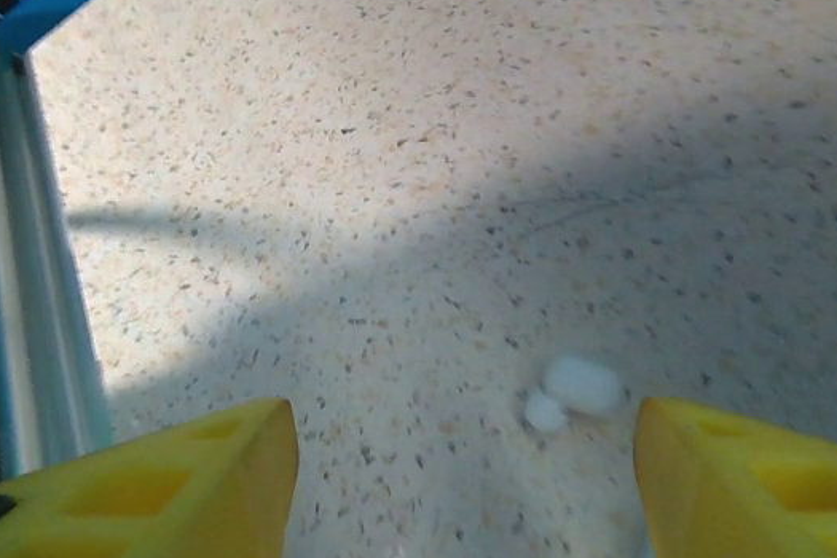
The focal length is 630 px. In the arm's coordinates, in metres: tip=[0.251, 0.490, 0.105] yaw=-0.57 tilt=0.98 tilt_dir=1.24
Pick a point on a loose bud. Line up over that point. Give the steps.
Loose bud: at (573, 394)
Spot straight below the gripper: (576, 472)
Error right in the image ≈ 0.003 m
Error up in the image ≈ 0.020 m
Image right, in the arm's axes = (cos(yaw), sin(yaw)) = (cos(-0.57), sin(-0.57)) = (0.842, -0.540)
Image up, in the arm's axes = (-sin(yaw), cos(yaw)) = (0.540, 0.842)
Move = error right × image right + error up × image up = 0.003 × (0.842, -0.540) + 0.020 × (0.540, 0.842) = (0.013, 0.015) m
New position = tip + move = (0.251, 0.490) + (0.013, 0.015) = (0.264, 0.505) m
Distance to move = √(0.013² + 0.015²) = 0.01985 m
Lined up before the move (within 0.02 m)? 0.01985 < 0.02, so yes
